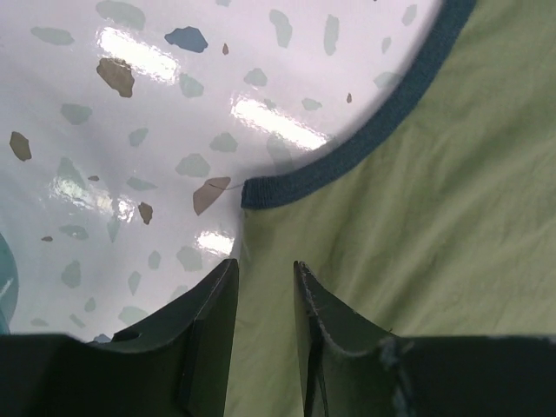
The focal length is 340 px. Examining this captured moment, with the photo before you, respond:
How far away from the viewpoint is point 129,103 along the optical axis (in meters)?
0.17

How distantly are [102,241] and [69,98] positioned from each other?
0.08 meters

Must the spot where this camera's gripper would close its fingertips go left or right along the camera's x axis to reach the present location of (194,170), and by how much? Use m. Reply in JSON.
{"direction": "left", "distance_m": 0.041}

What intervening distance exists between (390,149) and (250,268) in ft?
0.37

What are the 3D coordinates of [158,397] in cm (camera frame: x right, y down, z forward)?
(-2.1, 3.1, 5.5)

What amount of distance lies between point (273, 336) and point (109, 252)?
116 mm

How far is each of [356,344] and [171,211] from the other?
0.15 meters

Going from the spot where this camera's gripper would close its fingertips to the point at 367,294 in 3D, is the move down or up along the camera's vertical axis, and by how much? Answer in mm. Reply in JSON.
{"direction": "down", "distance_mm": 34}

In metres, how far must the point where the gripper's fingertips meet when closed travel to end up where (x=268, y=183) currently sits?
0.06

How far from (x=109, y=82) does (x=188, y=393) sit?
0.507 feet

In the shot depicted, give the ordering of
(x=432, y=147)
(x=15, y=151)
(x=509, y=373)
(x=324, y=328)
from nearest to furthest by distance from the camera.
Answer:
(x=509, y=373) < (x=324, y=328) < (x=15, y=151) < (x=432, y=147)

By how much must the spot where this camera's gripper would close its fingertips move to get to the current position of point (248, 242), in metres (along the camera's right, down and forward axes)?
(-0.013, -0.005, 0.057)

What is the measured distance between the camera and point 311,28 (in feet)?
0.58

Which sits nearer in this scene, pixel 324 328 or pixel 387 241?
pixel 324 328

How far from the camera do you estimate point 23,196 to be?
0.561 feet

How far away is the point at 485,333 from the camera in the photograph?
273 mm

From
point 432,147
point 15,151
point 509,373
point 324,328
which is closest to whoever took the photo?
point 509,373

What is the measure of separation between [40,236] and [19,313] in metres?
0.05

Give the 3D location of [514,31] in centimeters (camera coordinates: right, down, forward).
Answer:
(14.0, -10.9, 20.3)

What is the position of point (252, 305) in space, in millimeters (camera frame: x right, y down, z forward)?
(-20, 61, 218)

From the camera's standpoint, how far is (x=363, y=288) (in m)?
0.23

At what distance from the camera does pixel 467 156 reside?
221 millimetres

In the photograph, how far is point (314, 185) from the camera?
20.1 centimetres

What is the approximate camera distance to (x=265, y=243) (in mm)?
208

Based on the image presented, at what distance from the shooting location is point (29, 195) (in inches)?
6.75

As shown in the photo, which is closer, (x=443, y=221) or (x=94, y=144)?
(x=94, y=144)

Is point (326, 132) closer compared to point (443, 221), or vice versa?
point (326, 132)
